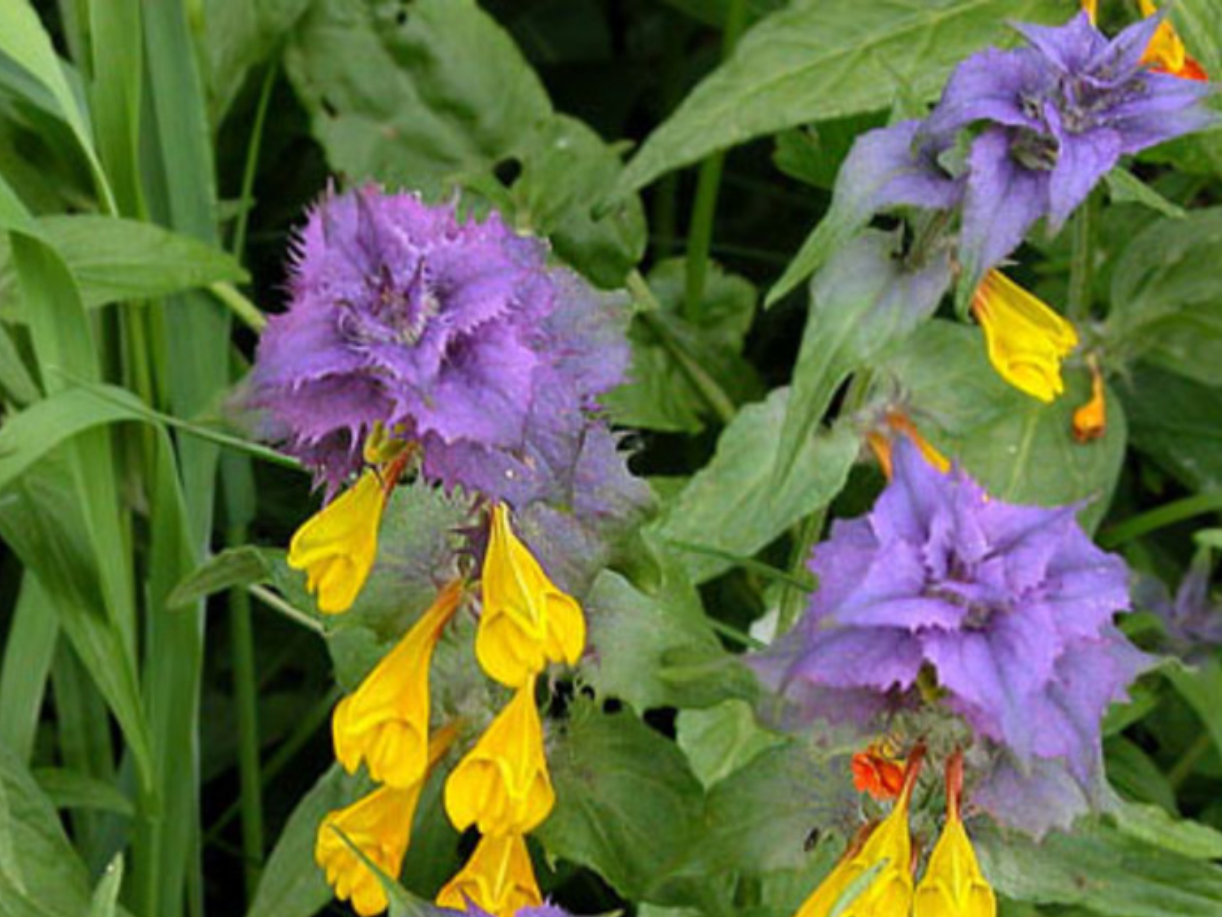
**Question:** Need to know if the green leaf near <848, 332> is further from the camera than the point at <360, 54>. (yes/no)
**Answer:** No

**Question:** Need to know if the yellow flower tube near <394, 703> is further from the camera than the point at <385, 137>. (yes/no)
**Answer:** No

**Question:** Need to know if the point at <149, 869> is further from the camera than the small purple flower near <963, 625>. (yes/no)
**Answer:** Yes

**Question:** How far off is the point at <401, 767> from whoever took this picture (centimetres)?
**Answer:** Around 28.7 cm

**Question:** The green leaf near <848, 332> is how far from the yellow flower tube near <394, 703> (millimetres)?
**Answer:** Around 52 mm

